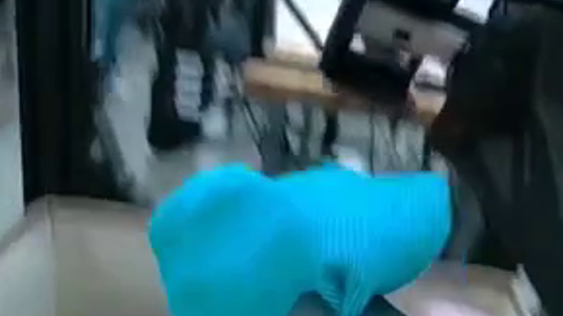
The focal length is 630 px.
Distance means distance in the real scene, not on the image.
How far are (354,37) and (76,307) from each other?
264 millimetres

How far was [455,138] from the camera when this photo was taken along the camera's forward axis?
0.656ft

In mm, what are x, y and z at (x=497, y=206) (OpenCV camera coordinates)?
(60, 14, 176)

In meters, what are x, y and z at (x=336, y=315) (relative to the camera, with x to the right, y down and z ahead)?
(0.008, 0.024, 0.095)

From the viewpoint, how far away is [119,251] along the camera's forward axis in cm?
37.7

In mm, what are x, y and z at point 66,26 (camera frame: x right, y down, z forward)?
(-115, -70, 346)

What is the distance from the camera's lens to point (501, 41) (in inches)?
7.32

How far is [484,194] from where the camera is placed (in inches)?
7.18

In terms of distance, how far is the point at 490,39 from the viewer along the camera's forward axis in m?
0.189

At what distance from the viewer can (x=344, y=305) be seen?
0.096 m

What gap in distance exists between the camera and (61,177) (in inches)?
14.71

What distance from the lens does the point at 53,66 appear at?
354mm

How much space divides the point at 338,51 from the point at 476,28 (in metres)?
0.044

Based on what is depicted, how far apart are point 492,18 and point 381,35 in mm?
37

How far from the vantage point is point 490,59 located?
190mm
